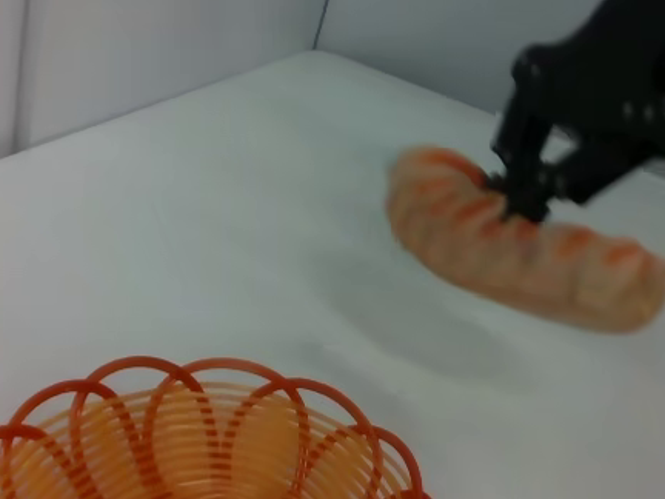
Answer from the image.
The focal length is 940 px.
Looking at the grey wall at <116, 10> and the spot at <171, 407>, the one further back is the grey wall at <116, 10>.
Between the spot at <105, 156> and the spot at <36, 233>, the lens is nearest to the spot at <36, 233>.
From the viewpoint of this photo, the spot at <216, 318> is 42.9 centimeters away.
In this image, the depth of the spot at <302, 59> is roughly 81.1 centimeters.
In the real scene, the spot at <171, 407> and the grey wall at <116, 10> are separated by 31.1 centimeters, point to point.
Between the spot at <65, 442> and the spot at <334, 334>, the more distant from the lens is the spot at <334, 334>.
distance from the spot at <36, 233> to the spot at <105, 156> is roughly 10.7 centimeters
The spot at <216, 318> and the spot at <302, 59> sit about 43.0 centimeters from each other.
